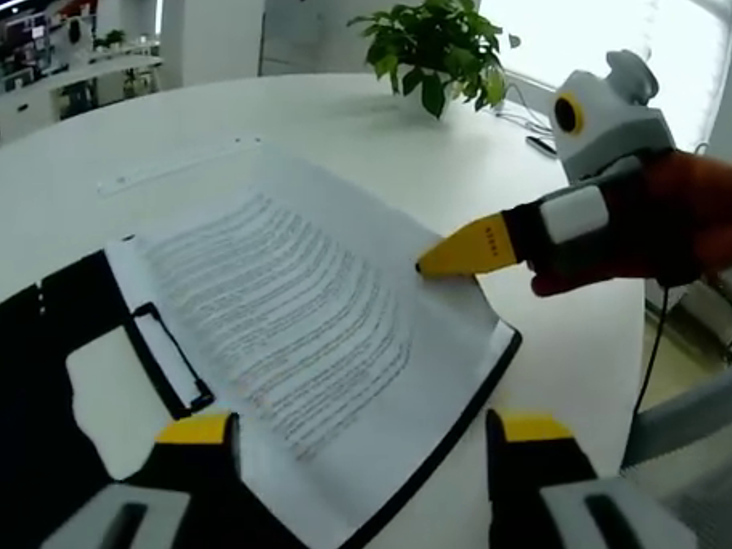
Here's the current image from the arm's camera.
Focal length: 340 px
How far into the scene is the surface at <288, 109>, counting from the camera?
658 millimeters
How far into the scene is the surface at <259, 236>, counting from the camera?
291 millimeters
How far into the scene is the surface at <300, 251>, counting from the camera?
283 millimeters
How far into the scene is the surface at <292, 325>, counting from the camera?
225 millimeters
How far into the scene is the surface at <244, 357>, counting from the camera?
199 millimeters
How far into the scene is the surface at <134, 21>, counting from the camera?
3948 millimeters
